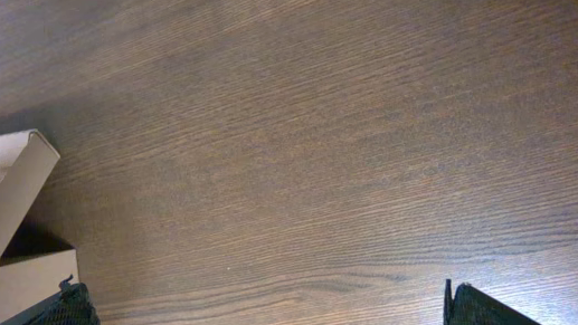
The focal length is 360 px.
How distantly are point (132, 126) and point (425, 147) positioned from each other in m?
0.30

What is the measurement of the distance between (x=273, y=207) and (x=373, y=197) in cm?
9.5

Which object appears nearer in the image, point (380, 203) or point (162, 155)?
point (380, 203)

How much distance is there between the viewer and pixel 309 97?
0.35 meters

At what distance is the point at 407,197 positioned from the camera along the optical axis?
333mm

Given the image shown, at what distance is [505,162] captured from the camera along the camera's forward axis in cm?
32.1

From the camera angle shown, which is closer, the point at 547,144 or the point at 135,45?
the point at 547,144

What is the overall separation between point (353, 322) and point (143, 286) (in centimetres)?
21.7

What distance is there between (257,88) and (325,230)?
153 mm

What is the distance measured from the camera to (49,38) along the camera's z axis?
40.4cm

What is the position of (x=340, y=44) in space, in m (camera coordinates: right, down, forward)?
(0.048, -0.112, 0.348)

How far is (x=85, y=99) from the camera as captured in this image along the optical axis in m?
0.39

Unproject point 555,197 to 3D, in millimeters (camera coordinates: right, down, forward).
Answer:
(225, 29, 314)

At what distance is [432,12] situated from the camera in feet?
1.10

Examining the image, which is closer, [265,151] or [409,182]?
[409,182]

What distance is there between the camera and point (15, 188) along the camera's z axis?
328mm

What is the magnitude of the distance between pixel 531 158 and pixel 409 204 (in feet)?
0.35

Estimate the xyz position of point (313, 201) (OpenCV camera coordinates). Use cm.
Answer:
(2.3, 3.7, 34.7)

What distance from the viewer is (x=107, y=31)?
0.39 meters

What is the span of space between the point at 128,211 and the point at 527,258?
0.38 metres

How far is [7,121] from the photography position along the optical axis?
1.345ft
